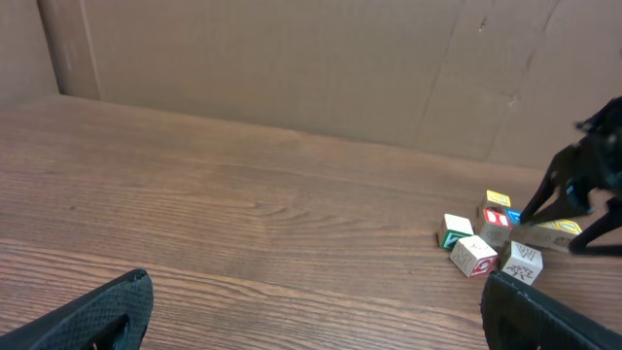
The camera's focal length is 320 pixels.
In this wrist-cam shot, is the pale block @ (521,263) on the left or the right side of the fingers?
Right.
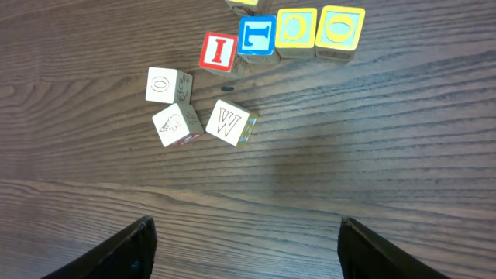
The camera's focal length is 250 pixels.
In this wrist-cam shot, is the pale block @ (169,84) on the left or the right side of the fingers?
Left.
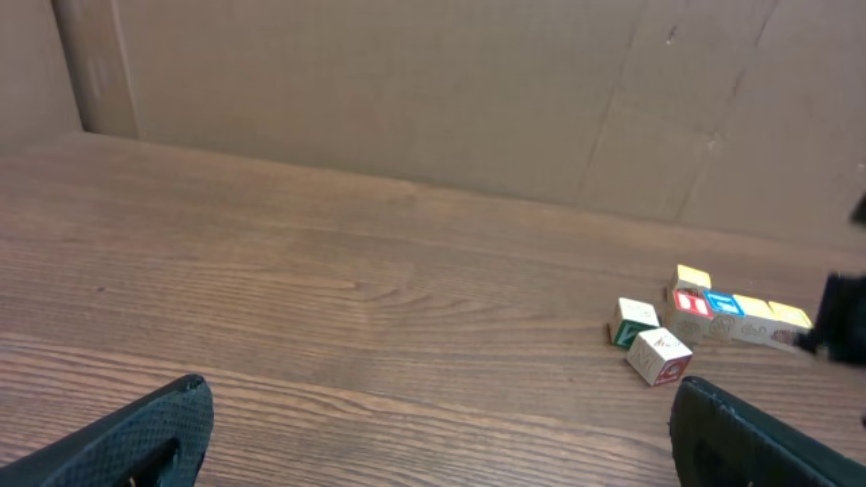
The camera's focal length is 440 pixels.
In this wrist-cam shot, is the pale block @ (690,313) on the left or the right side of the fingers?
Right.
